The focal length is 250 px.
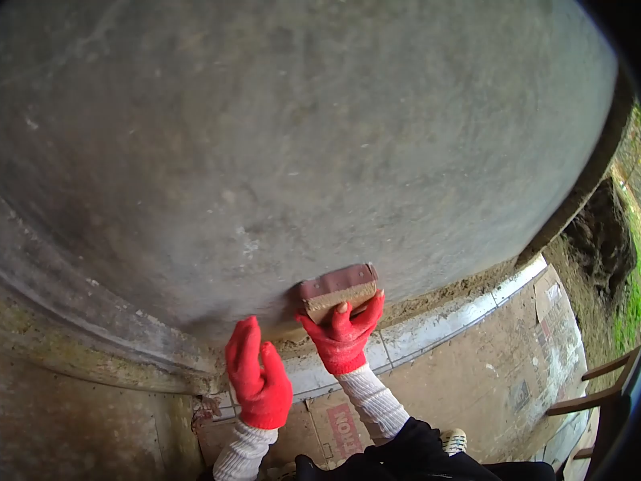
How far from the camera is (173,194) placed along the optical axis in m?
0.143

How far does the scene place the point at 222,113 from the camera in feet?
0.368

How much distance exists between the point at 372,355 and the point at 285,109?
0.574 m

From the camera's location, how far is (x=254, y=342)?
240 millimetres

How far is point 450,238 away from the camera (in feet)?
1.092

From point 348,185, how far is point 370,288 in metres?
0.147

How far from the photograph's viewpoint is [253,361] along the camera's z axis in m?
0.240

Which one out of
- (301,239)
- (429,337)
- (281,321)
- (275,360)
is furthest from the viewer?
(429,337)

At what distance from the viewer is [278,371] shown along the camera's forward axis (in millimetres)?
250

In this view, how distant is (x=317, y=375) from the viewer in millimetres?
520

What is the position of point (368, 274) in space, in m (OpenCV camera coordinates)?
(0.059, 0.042, 0.299)

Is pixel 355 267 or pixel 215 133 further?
pixel 355 267

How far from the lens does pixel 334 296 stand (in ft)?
0.950

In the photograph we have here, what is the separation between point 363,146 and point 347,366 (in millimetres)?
316

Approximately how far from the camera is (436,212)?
26.0 cm

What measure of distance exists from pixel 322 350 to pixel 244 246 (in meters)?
0.220

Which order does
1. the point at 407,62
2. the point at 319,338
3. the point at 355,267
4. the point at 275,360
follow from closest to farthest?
the point at 407,62, the point at 275,360, the point at 355,267, the point at 319,338

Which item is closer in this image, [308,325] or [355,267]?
[355,267]

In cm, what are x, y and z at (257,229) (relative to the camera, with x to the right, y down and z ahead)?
(-5.2, -0.9, 20.0)

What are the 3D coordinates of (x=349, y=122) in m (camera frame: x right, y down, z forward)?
(0.020, -0.075, 0.143)

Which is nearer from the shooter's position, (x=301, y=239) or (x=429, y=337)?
(x=301, y=239)

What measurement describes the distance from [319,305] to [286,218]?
133 mm

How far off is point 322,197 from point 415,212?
11.4 cm
